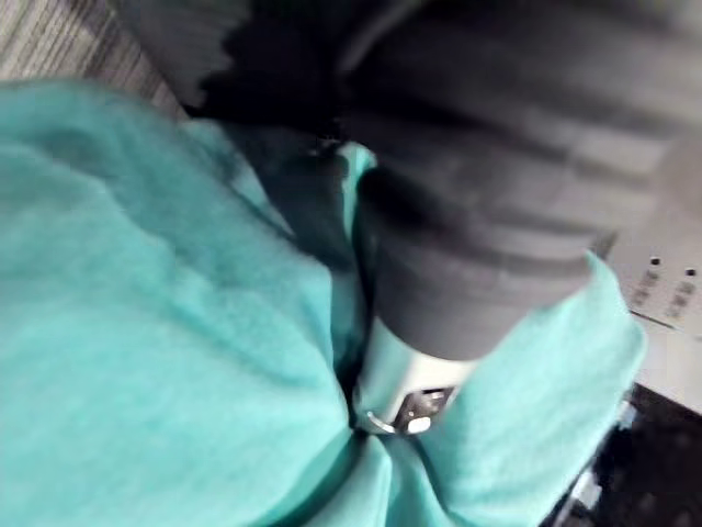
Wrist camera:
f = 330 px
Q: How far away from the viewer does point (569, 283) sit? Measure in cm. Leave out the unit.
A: 7.6
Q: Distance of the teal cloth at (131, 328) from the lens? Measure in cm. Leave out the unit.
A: 5.8
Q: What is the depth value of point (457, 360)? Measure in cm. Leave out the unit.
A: 8.0
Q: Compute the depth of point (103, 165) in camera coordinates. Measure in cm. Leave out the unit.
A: 6.8
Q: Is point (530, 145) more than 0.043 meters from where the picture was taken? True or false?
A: True
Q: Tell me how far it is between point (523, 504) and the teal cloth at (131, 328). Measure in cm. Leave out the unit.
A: 11.0
